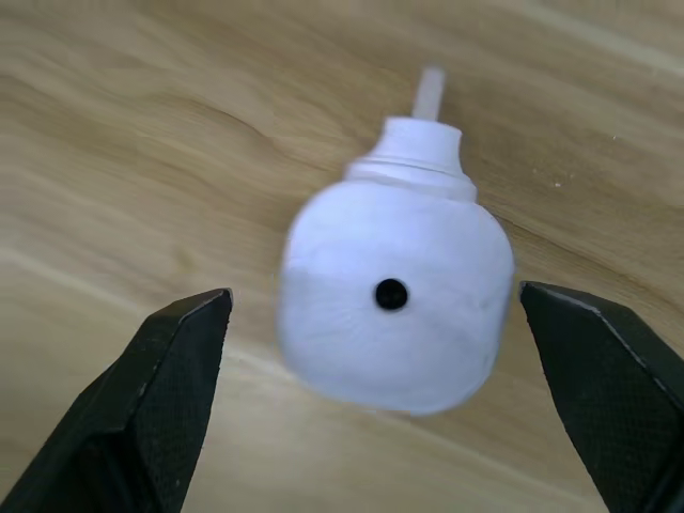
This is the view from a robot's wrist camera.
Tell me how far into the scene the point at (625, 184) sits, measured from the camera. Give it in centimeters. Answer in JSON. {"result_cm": 13.2}
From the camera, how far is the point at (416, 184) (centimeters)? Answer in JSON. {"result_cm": 9.6}
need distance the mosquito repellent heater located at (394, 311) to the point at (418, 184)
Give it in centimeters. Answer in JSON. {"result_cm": 3.0}
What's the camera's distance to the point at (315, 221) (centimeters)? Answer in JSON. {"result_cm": 9.8}
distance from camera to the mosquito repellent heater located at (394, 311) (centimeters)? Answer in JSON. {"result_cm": 9.0}
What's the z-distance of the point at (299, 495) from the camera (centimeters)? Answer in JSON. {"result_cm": 15.3}
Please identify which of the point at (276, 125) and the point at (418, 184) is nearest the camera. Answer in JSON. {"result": "point at (418, 184)"}
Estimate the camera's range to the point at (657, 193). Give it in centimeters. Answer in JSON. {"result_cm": 13.1}
